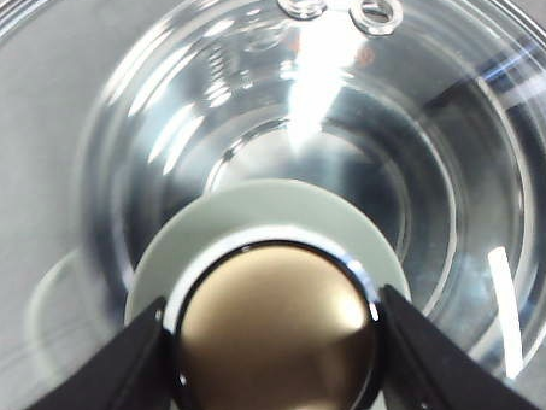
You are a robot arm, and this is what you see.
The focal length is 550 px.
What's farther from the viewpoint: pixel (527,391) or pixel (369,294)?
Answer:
Pixel (527,391)
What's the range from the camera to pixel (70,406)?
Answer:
About 8.2 centimeters
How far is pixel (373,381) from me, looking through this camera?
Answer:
About 10.7 centimeters
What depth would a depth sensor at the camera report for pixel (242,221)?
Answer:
About 12.3 centimeters
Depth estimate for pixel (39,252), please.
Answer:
About 41.2 centimeters
